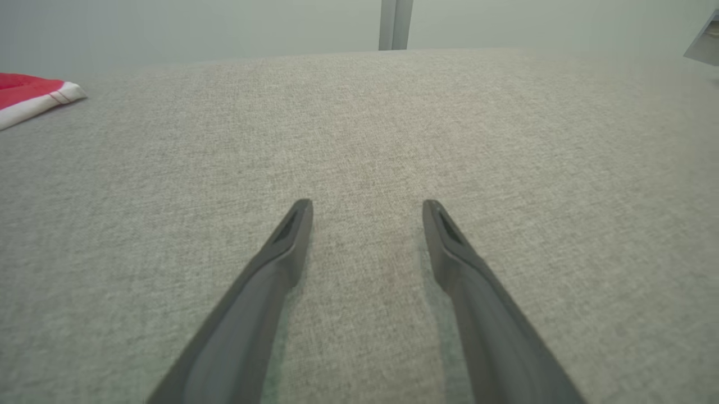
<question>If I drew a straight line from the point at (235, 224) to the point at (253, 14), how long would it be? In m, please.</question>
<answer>I'd say 0.516 meters.</answer>
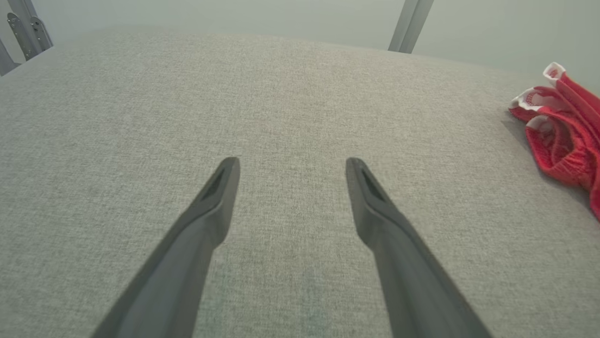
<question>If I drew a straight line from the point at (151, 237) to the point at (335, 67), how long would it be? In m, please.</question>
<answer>I'd say 0.257 meters.</answer>
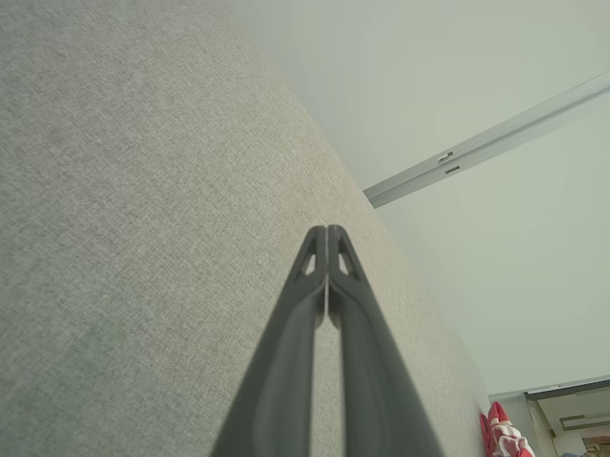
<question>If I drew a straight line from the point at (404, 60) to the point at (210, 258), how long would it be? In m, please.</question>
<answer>I'd say 0.586 meters.</answer>
